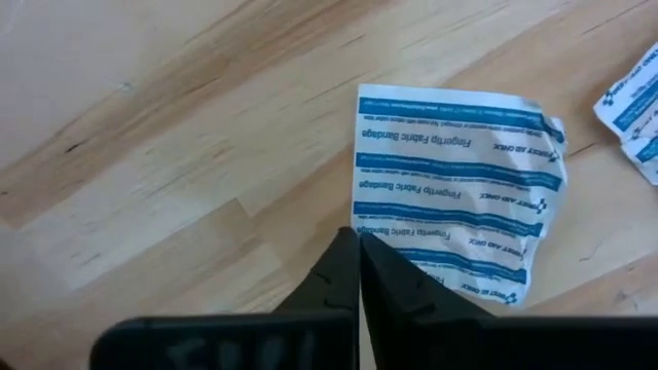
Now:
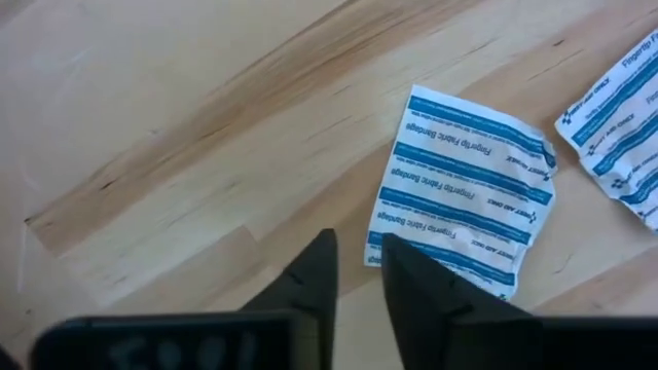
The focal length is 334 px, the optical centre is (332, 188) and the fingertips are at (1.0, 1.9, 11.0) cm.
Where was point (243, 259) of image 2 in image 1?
[234, 237]
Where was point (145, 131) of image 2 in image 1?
[115, 82]
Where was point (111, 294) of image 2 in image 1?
[83, 274]
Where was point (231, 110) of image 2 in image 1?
[218, 61]
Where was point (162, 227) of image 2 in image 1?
[140, 199]
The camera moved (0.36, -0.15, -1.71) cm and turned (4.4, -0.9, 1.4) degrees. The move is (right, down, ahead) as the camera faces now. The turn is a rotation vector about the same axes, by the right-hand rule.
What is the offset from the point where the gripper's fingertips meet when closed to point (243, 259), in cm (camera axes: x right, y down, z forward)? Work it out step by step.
In image 1: (234, 237)
Lens distortion: small
Corrected for the turn = (234, 237) rotated by (-4.4, 0.9, -1.4) degrees = (240, 266)
Shift in y = 266 - 259 = 7 px, too small to triangulate
Depth by eye: about 12.3 cm
Right of the camera = (x - centre x) * depth / focal length = (243 - 332) * 12.3 / 334 = -3.3 cm
Down from the camera = (y - centre y) * depth / focal length = (259 - 188) * 12.3 / 334 = 2.6 cm
Offset = (right, down, depth) - fingertips = (-3.3, 2.6, 12.3) - (1.0, 1.9, 11.0) = (-4.3, 0.7, 1.3) cm
Would closing now pinch that exact spot? maybe
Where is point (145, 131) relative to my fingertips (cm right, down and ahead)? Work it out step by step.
In image 1: (115, 82)
Lens distortion: small
Corrected for the turn = (115, 82) rotated by (-4.4, 0.9, -1.4) degrees = (125, 116)
Shift in x = 125 - 145 = -20 px
Pixels from centre = 125 - 332 = -207 px
Depth = (focal length * move right - pixels from centre * move ahead) / shift = (334 * 0.36 - (-207) * (-1.71)) / (-20) = (120.24 - 353.97) / (-20) = -233.73 / (-20) = 11.7 cm
Right of the camera = (x - centre x) * depth / focal length = (145 - 332) * 11.7 / 334 = -6.6 cm
Down from the camera = (y - centre y) * depth / focal length = (131 - 188) * 11.7 / 334 = -2.0 cm
Offset = (right, down, depth) - fingertips = (-6.6, -2.0, 11.7) - (1.0, 1.9, 11.0) = (-7.6, -3.9, 0.7) cm
Would closing now pinch that exact spot? no
